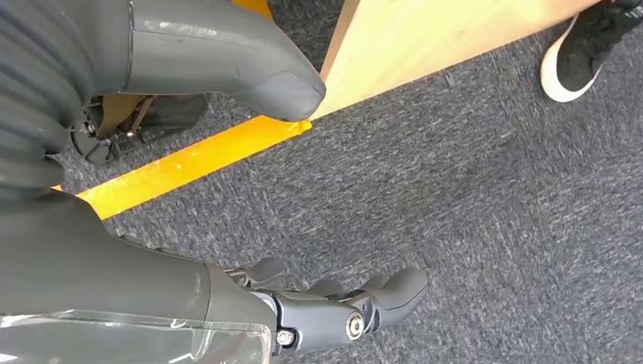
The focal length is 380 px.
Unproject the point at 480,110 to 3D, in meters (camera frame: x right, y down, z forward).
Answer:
(0.323, -0.145, 0.763)

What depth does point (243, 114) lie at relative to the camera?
719 millimetres

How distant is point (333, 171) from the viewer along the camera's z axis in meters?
0.74

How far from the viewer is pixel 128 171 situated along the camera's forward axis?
70.1cm

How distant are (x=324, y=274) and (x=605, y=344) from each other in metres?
0.63

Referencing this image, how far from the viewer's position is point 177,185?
2.328 feet

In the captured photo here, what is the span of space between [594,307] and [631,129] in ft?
1.27

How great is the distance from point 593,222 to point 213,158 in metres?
0.79

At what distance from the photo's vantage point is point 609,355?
795mm

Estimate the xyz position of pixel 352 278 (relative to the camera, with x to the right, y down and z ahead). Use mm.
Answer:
(62, 190, 743)

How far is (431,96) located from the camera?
753 millimetres

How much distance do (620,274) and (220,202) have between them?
2.798 ft

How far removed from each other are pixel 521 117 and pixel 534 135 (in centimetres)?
4.8

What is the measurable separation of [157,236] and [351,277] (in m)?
0.38

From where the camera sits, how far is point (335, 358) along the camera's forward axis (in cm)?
74.3

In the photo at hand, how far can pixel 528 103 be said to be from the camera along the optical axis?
77.3 centimetres

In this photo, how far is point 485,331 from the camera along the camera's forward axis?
0.77 metres

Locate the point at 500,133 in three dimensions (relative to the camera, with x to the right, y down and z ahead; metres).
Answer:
(0.365, -0.099, 0.768)
